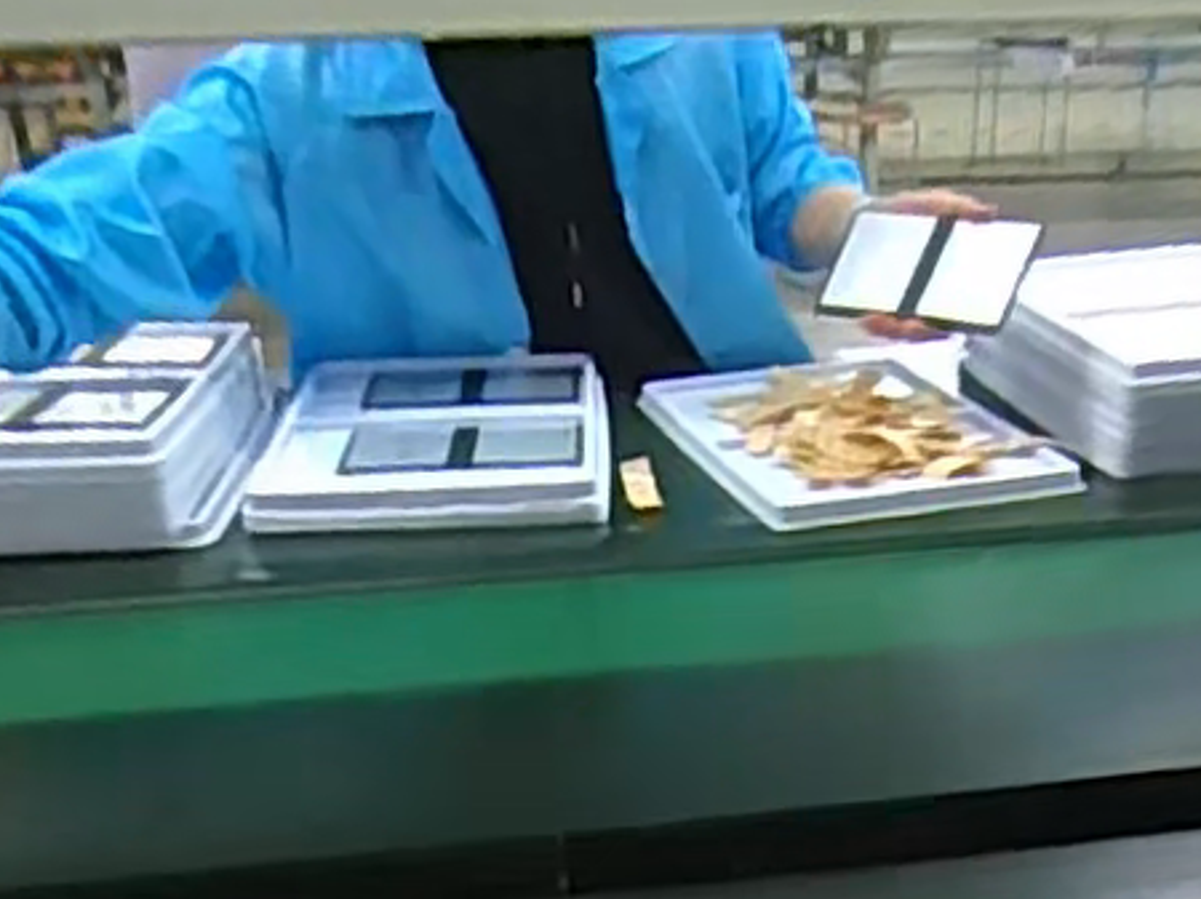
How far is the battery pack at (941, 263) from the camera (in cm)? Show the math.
Endpoints: (836, 257), (1024, 280)
Actual size ≈ 14.6 cm
Apparent size = √((1024 - 836)² + (280 - 257)²) = 189 px
Focal length ≈ 1610 px
Depth = focal length × actual size / apparent size = 1610 × 14.6 / 189 = 124.4 cm
